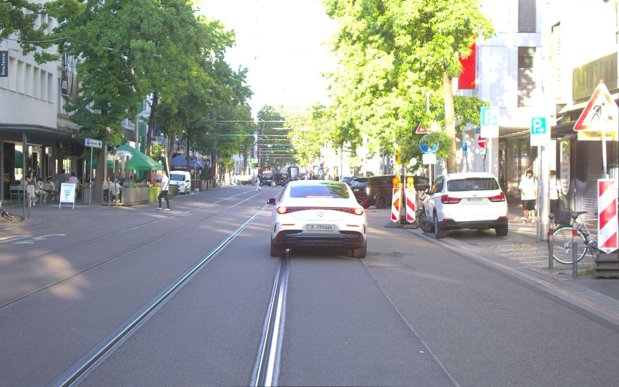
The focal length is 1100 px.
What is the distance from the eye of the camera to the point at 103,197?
5512 centimetres

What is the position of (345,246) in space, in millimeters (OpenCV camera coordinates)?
(689, 1015, 19872)

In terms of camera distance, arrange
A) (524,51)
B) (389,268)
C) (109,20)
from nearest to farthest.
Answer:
(389,268), (524,51), (109,20)

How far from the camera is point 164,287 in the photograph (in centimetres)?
1519

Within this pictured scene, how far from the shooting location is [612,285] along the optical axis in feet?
52.3

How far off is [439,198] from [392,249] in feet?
25.5

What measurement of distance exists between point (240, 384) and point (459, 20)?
27.3 metres

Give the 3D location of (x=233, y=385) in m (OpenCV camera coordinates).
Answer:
(-0.53, 1.41, 8.02)

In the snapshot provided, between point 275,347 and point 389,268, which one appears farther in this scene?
point 389,268

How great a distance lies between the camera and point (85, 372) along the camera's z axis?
8519 millimetres

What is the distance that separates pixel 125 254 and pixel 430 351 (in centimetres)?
1201

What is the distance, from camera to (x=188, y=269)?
58.8ft

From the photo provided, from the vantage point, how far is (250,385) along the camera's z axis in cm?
814

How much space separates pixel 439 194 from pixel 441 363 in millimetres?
22625

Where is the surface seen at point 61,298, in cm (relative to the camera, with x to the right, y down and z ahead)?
(-303, 134, 1364)

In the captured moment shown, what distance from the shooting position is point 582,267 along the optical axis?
18920 mm

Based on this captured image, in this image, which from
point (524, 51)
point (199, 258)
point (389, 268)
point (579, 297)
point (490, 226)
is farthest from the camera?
point (524, 51)

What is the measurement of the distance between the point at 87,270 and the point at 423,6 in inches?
766

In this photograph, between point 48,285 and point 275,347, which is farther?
point 48,285

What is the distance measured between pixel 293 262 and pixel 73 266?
3887 millimetres

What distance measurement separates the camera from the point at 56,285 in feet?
50.0

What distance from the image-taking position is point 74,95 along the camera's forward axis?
67.1 metres
